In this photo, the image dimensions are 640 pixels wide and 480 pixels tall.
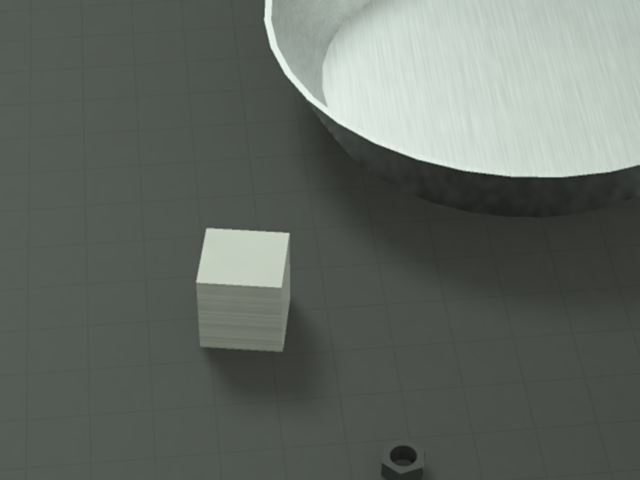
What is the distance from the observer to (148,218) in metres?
0.87

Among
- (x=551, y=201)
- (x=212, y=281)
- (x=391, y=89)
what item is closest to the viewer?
(x=212, y=281)

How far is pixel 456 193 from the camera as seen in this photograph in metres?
0.85

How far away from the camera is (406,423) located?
2.560ft

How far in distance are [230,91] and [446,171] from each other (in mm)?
148

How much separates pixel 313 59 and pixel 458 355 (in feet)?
0.64

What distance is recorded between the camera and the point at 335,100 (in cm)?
92.5

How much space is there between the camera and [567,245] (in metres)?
0.86

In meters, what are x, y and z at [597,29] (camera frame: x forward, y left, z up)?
(0.966, -0.138, 0.105)

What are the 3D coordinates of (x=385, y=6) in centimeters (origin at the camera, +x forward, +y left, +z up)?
(98.0, -3.3, 11.8)

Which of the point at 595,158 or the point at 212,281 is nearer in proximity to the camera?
the point at 212,281

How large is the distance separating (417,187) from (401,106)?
6.7 centimetres

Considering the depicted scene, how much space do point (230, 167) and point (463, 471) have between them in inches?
8.15

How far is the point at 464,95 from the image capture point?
0.93 metres

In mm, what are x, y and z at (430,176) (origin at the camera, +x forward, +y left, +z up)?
(846, -48, 28)

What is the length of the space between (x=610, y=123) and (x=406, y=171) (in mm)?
117

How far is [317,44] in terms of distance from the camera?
0.95 m

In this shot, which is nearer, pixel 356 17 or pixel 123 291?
pixel 123 291

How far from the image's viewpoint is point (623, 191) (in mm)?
860

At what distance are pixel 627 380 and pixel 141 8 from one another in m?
0.34

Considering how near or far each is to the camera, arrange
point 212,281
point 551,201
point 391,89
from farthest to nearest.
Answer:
point 391,89, point 551,201, point 212,281

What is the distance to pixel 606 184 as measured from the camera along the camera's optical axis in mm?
841
